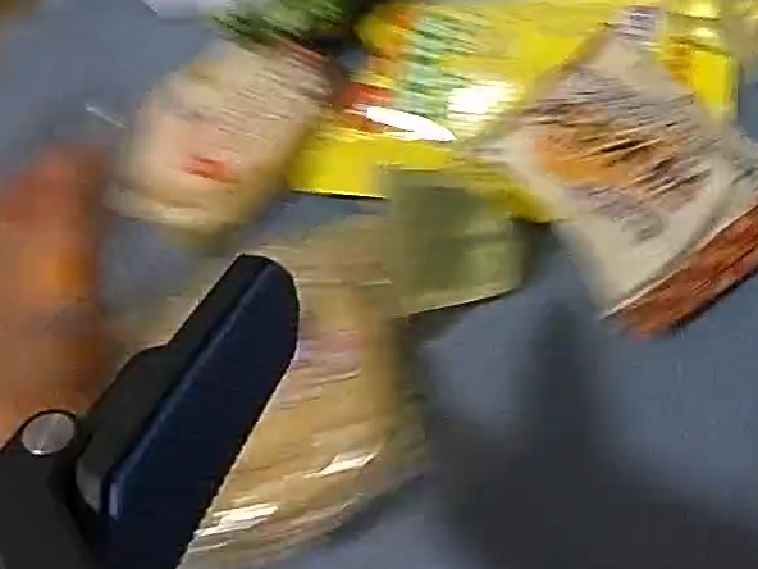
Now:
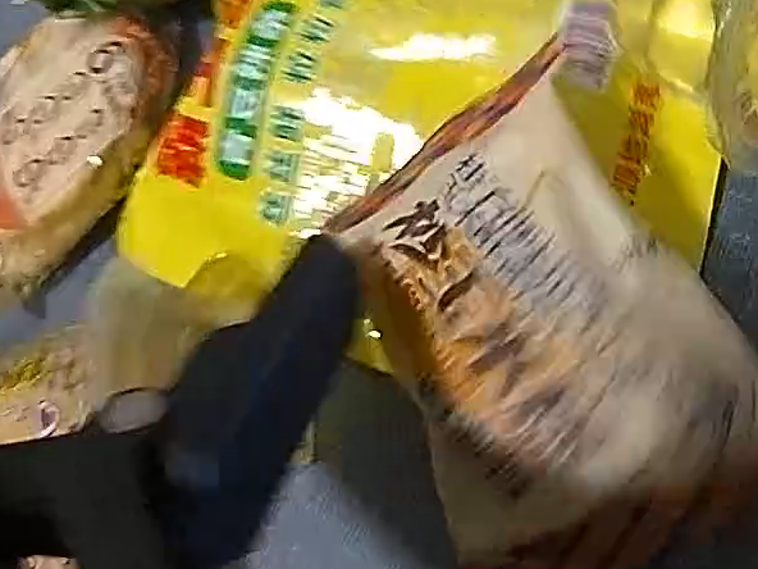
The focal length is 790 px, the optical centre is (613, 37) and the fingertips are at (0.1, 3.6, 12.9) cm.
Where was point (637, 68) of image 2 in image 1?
[674, 36]
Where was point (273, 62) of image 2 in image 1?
[442, 46]
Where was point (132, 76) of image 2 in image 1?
[313, 77]
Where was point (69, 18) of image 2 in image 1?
[248, 46]
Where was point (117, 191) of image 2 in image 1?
[304, 155]
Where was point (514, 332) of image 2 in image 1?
[634, 140]
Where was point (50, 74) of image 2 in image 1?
[234, 84]
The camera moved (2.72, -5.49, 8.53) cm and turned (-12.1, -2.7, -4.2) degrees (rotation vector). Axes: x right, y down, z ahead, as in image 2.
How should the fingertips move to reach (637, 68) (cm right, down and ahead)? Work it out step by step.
Match in image 1: (674, 36)
Lens distortion: small
Corrected for the turn = (674, 36) rotated by (12.1, 2.7, 4.2) degrees = (720, -128)
Disparity in y = -128 − 68 = -196 px
Pixels from centre = -128 − 37 = -165 px
Depth = (focal length × move down − pixels from centre × move ahead) ÷ disparity = (790 × (-5.49) − (-165) × 8.53) ÷ (-196) = (-4337.1 − (-1407.45)) ÷ (-196) = -2929.65 ÷ (-196) = 14.9 cm
Right of the camera = (x − centre x) × depth ÷ focal length = (637 − 613) × 14.9 ÷ 790 = 0.5 cm
Down from the camera = (y − centre y) × depth ÷ focal length = (68 − 37) × 14.9 ÷ 790 = 0.6 cm
From the fingertips = (right, down, depth) − fingertips = (0.5, 0.6, 14.9) − (0.1, 3.6, 12.9) = (0.4, -3.0, 2.0) cm
Between the fingers? no
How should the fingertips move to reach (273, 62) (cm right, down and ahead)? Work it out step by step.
Match in image 1: (442, 46)
Lens distortion: too large to triangulate
Depth by eye ≈ 14.4 cm
Right of the camera ≈ -6.6 cm
Down from the camera ≈ 0.5 cm
From the fingertips = (right, down, depth) − fingertips = (-6.6, 0.5, 14.4) − (0.1, 3.6, 12.9) = (-6.7, -3.1, 1.5) cm
Between the fingers? no
